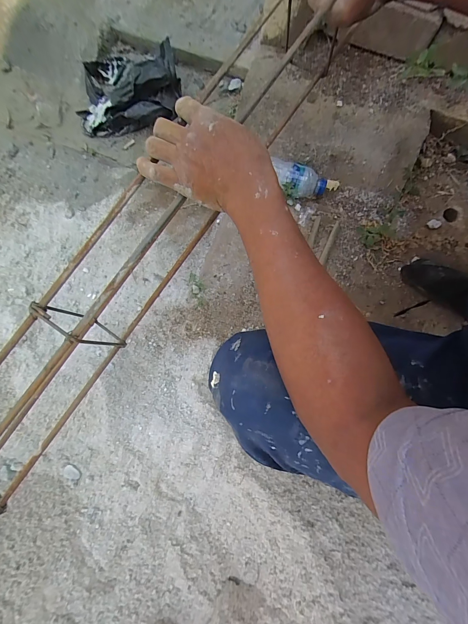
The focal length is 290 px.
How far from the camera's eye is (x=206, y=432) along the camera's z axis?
0.50m

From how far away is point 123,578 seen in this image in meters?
0.45

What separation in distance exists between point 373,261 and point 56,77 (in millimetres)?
843

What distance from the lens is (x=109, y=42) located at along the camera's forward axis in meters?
0.68

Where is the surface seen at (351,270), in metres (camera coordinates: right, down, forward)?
(0.242, -0.085, 0.598)

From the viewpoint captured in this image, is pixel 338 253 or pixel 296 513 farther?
pixel 338 253

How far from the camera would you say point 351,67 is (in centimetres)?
59.9

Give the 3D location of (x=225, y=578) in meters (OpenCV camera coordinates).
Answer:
(-0.013, 0.420, 0.456)

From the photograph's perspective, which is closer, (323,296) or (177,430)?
(323,296)

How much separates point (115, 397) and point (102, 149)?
559mm

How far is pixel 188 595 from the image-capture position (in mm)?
443

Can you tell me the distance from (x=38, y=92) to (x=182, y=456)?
0.89 meters

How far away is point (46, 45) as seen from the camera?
674 millimetres

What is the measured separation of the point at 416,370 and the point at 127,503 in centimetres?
50.3

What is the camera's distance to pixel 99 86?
2.212 feet

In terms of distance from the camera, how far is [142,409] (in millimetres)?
525

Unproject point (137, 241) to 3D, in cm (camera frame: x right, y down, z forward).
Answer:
(-21.1, -15.4, 63.0)

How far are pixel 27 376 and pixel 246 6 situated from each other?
92.1 centimetres

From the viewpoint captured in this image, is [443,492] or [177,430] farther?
[177,430]

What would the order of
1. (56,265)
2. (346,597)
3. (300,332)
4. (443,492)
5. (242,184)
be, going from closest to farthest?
(443,492)
(300,332)
(242,184)
(346,597)
(56,265)

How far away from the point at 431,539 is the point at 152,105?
0.79m

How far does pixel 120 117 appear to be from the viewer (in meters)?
0.65

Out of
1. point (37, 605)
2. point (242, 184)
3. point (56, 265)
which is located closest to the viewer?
point (242, 184)
